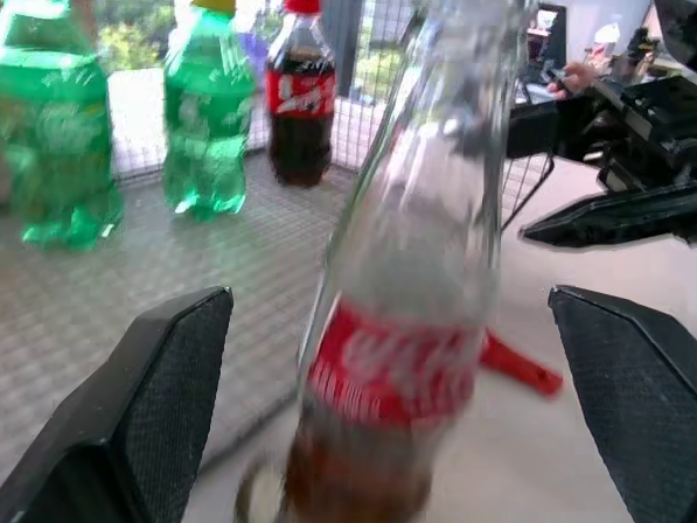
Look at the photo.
- Tell me if point x=272, y=128 is beyond 20 inches from the camera. Return a boolean.
- False
- Find the depth of the bottle located at x=411, y=327. Report lengths in inches.
- 4.6 inches
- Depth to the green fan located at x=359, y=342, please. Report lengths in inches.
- Green fan not found
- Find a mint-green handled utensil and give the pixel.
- No mint-green handled utensil in view
- Measure the straight-line distance from point x=291, y=36 to point x=136, y=171. Report lengths in inches.
- 6.8 inches
